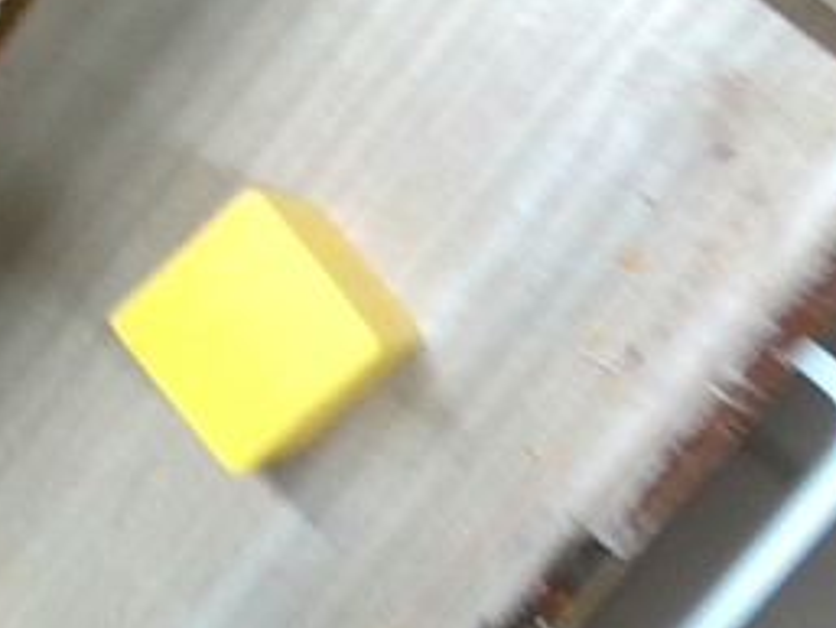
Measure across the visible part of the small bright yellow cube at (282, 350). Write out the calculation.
True size ≈ 5.3 cm
Endpoints: (190, 239), (335, 414)
Size in the image = √((335 − 190)² + (414 − 239)²) = 227 px
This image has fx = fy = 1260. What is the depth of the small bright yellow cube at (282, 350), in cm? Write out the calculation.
Distance from the camera = focal length × true size / size in the image = 1260 × 5.3 / 227 = 29.4 cm
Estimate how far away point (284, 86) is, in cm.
33.9
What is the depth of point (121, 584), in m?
0.353
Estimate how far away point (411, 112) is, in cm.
33.4
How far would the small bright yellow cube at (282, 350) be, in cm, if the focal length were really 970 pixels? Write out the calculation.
Distance from the camera = focal length × true size / size in the image = 970 × 5.3 / 227 = 22.6 cm
